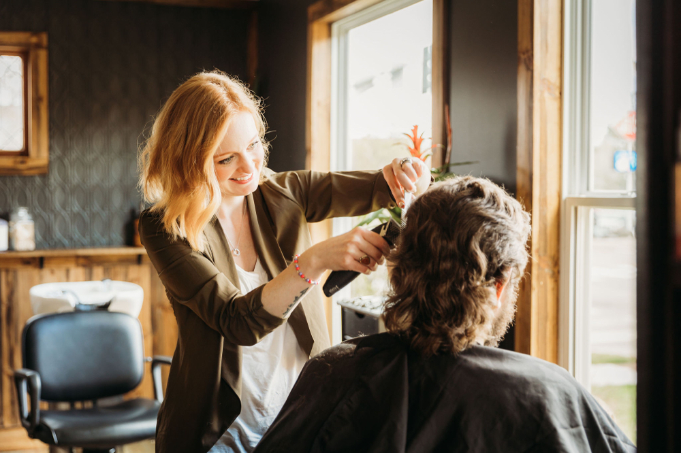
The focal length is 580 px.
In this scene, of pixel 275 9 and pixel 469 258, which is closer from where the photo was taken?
pixel 469 258

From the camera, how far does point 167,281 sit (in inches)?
56.2

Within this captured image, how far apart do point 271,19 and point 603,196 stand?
112 inches

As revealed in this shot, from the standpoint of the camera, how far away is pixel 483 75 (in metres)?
2.07

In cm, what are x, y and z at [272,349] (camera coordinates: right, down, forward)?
(-18, 32, 151)

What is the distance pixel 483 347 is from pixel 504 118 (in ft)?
3.59

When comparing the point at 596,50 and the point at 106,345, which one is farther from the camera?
the point at 106,345

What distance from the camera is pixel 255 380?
4.89 feet

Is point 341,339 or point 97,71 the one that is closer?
point 341,339

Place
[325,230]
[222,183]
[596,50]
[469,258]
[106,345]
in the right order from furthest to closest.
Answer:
[325,230]
[106,345]
[596,50]
[222,183]
[469,258]

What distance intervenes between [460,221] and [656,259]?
55 centimetres

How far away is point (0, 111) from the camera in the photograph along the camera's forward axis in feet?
12.7

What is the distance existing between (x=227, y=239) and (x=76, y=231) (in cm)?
289

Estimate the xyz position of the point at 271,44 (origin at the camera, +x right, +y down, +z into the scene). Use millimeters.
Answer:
(-476, -1255, 3967)

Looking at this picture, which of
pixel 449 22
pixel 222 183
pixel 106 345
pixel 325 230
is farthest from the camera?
pixel 325 230

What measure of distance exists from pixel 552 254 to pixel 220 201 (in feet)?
3.61

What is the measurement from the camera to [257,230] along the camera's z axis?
5.16ft

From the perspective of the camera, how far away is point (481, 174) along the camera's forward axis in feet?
6.91

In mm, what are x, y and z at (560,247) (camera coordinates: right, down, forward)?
(729, 71, 1905)

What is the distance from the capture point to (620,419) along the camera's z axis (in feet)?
6.01

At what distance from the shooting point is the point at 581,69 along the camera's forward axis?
1885 millimetres

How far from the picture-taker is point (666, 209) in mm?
506

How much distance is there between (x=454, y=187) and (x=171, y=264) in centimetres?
72
